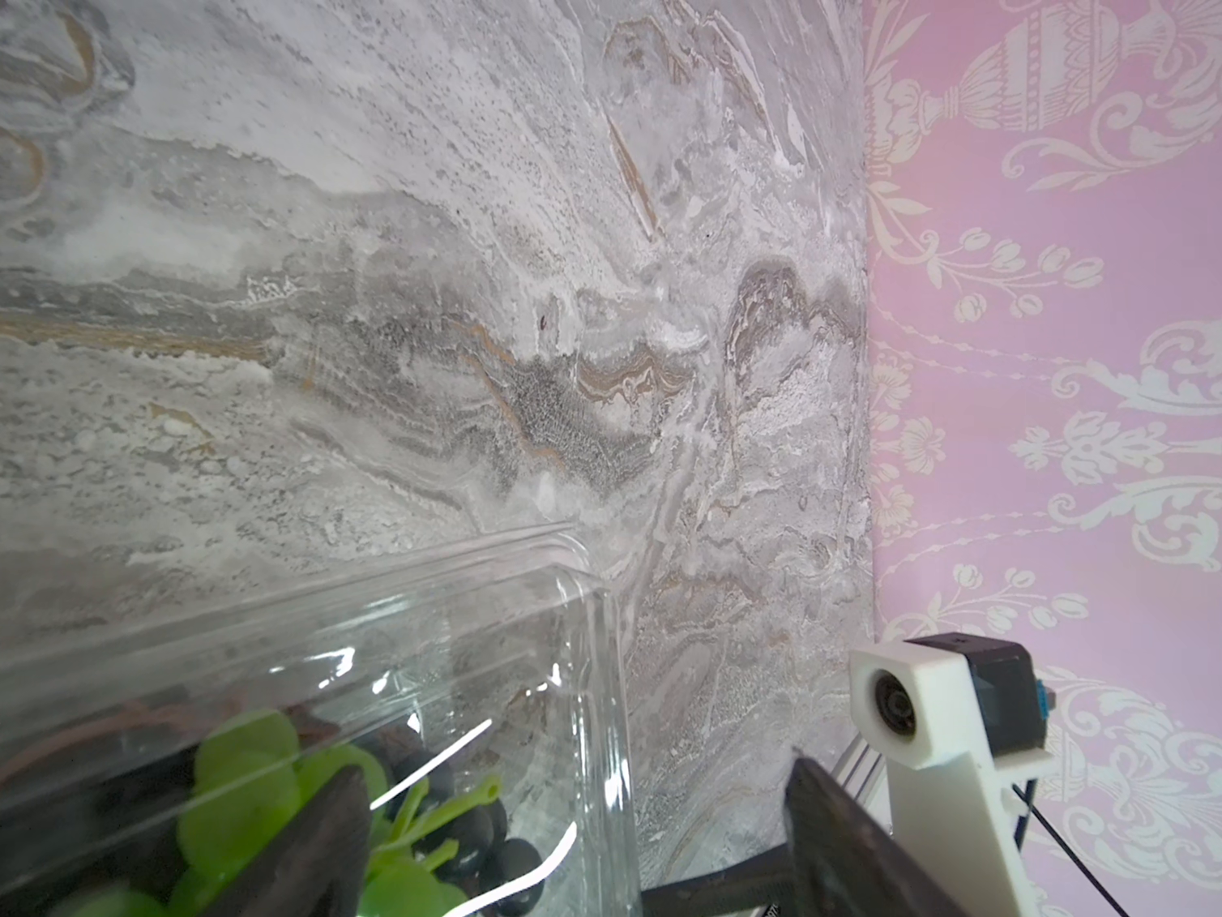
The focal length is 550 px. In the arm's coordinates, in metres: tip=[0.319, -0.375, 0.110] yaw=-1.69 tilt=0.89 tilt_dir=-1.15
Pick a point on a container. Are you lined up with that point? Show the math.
Container: pixel (458, 623)
Where the gripper would land if lowered vertically: (342, 649)
Error right in the picture ≈ 0.039 m
Error up in the picture ≈ -0.001 m
Picture right, in the arm's axes = (cos(yaw), sin(yaw)) = (cos(-1.69), sin(-1.69)) = (-0.119, -0.993)
Picture up, in the arm's axes = (-sin(yaw), cos(yaw)) = (0.993, -0.119)
Move = error right × picture right + error up × picture up = 0.039 × (-0.119, -0.993) + (-0.001) × (0.993, -0.119) = (-0.006, -0.039) m
New position = tip + move = (0.319, -0.375) + (-0.006, -0.039) = (0.313, -0.414) m
Distance to move = √((-0.006)² + (-0.039)²) = 0.039 m
Lined up (within 0.02 m)? 0.039 ≥ 0.02, so no
